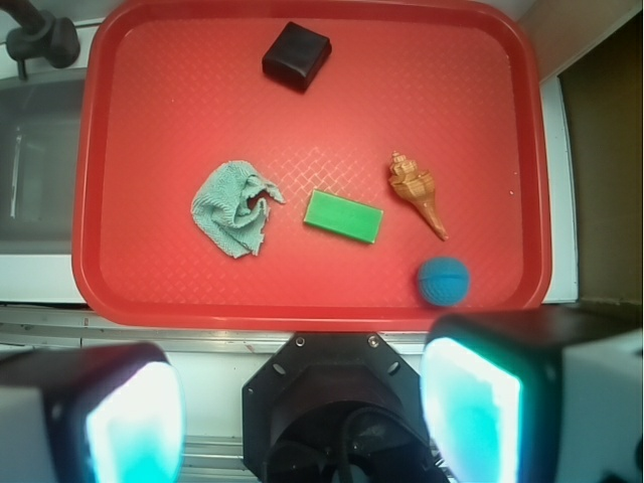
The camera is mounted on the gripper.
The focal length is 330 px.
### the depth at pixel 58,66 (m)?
0.291 meters.

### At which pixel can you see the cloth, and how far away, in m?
234,207, 0.256 meters

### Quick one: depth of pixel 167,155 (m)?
0.289 meters.

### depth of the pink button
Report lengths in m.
Not visible.

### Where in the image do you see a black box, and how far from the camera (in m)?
297,53, 0.275 meters

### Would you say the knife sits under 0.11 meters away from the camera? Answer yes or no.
Not in the image.

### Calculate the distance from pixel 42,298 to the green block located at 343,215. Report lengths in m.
0.277 meters.

